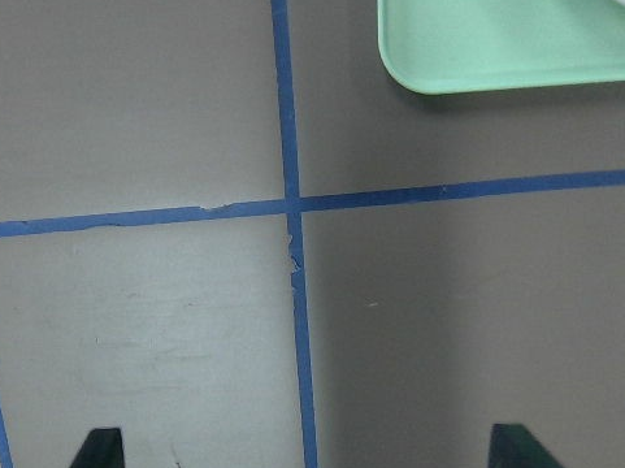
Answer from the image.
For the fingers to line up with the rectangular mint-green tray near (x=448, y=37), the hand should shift 9.9 centimetres right.
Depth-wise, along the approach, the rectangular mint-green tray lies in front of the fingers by 25.7 centimetres.
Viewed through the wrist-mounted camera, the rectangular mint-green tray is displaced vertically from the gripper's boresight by 15.0 centimetres up.
